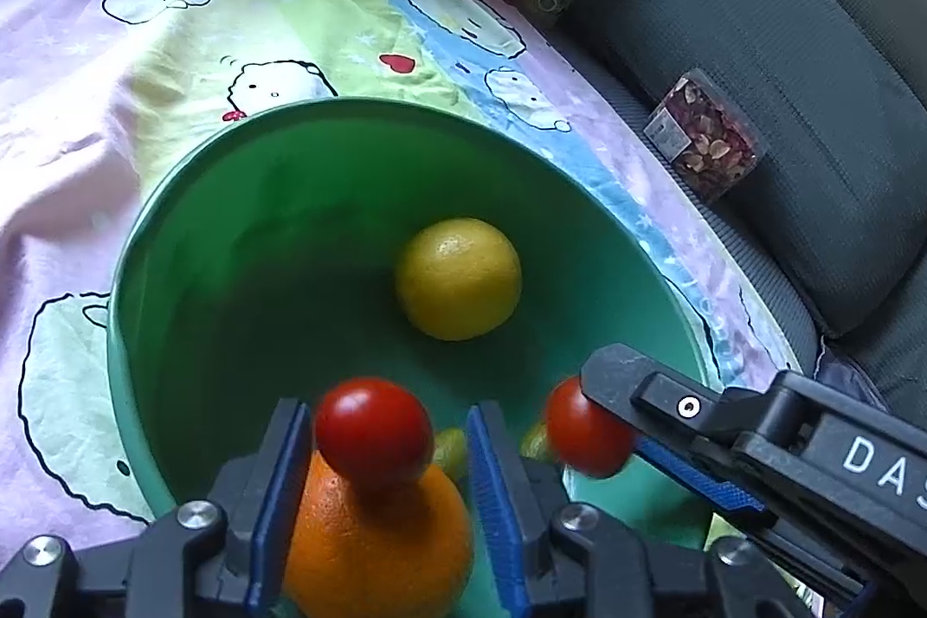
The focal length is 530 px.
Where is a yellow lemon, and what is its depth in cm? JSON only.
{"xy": [457, 280], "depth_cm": 20.7}
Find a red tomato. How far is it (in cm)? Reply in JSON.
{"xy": [375, 431], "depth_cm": 11.0}
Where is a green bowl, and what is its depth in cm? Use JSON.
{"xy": [152, 254], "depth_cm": 13.2}
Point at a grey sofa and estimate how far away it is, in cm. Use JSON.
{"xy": [827, 63], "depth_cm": 45.0}
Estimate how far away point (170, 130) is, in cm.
24.4
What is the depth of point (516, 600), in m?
0.067
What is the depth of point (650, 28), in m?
0.548
